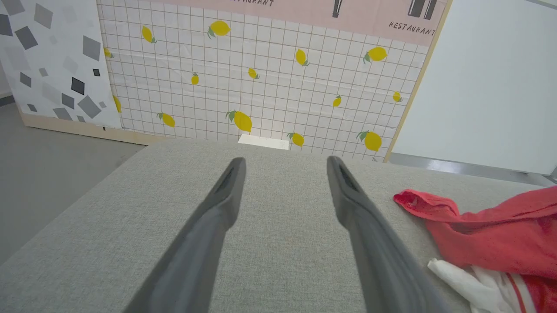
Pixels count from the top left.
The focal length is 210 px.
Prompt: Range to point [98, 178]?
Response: roughly 0.83 m

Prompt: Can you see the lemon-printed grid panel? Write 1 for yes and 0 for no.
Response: 1

